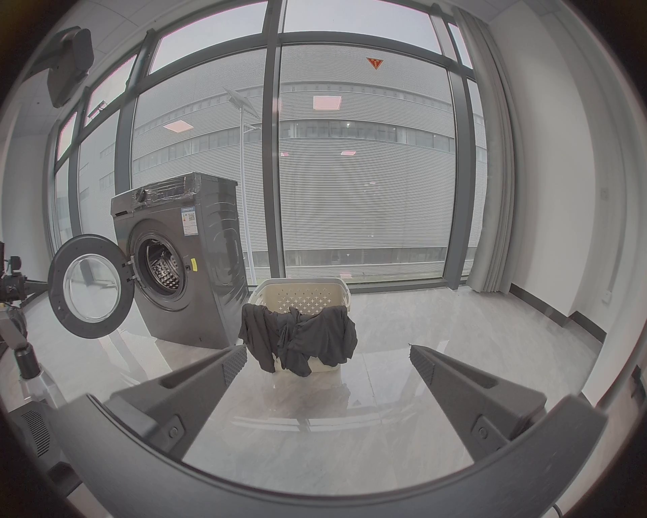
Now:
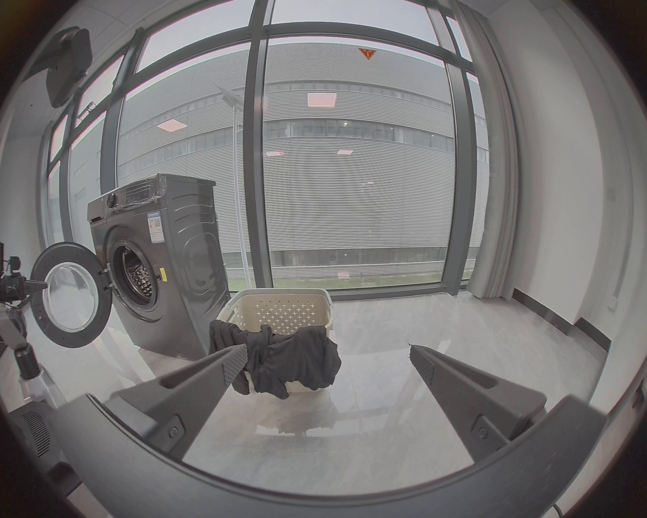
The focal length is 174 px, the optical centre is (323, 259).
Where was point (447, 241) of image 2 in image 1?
[447, 241]
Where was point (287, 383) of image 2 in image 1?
[310, 360]
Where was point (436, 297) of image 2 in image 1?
[438, 291]
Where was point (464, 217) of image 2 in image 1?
[463, 216]
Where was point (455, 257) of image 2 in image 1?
[455, 255]
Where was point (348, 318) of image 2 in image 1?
[357, 309]
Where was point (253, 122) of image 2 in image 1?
[271, 123]
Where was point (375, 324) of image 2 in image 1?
[382, 314]
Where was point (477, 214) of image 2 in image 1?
[476, 214]
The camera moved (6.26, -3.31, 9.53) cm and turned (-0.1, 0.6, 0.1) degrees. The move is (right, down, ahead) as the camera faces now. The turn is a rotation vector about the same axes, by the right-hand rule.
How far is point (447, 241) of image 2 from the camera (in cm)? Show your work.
Same point in image 1: (447, 241)
Lens distortion: too large to triangulate
Depth ≈ 124.5 cm
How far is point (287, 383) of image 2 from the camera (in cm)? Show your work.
Same point in image 1: (310, 360)
Lens distortion: too large to triangulate
Depth ≈ 53.5 cm
